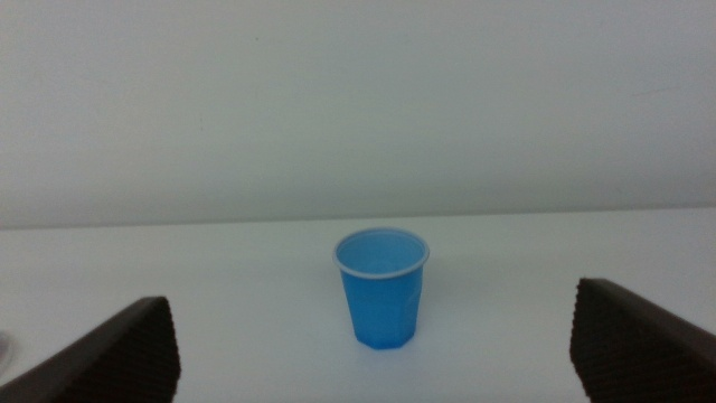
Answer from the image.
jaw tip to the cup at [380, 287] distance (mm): 226
